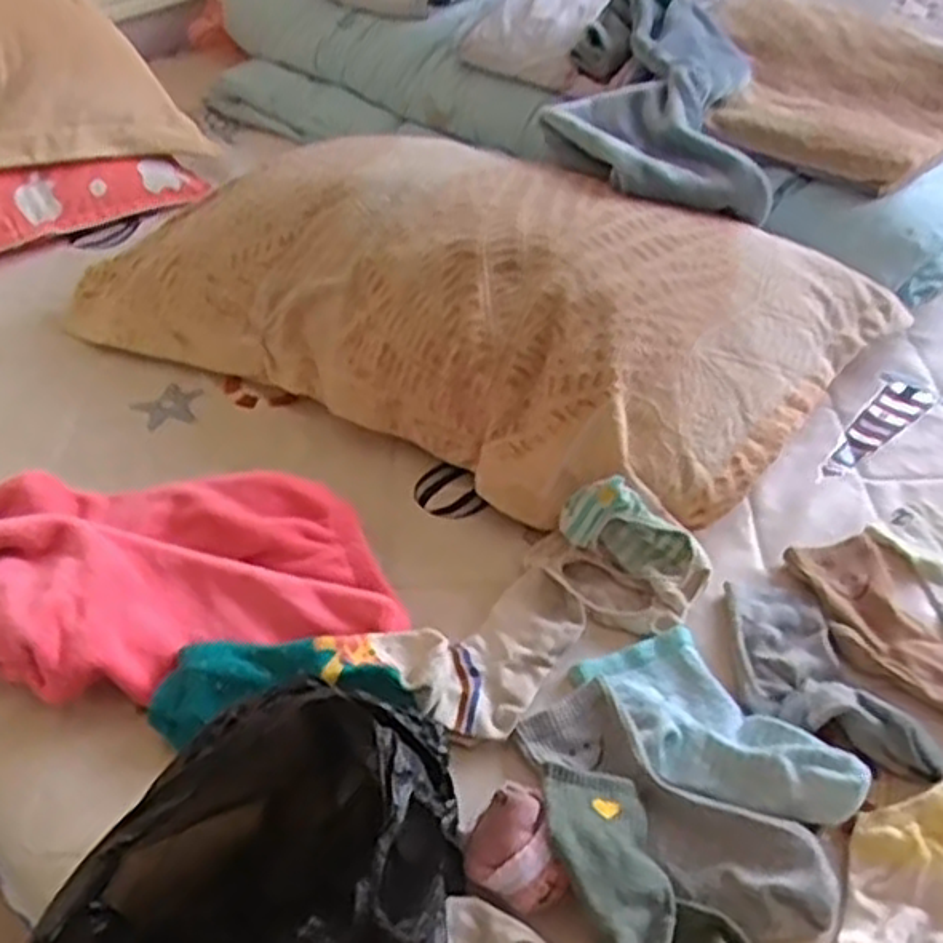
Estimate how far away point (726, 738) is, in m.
0.617
